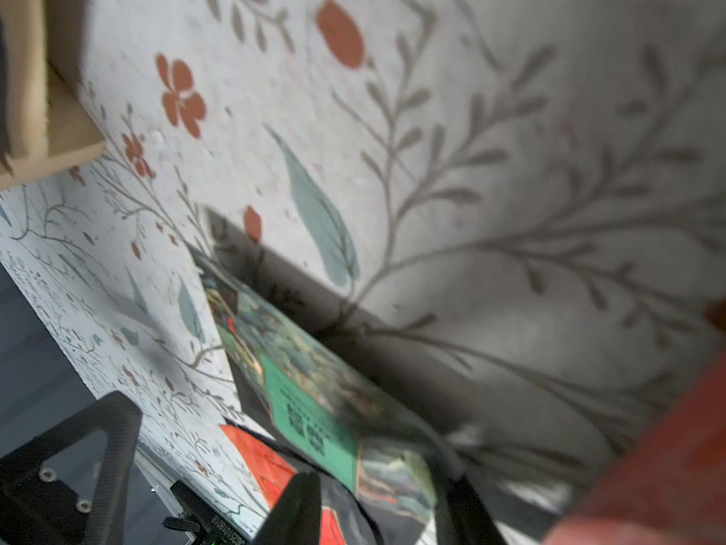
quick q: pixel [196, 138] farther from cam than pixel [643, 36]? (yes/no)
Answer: yes
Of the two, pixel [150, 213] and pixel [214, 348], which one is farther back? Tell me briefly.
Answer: Pixel [214, 348], I'd say.
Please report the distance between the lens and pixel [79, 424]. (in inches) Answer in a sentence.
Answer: It's 7.0 in away.
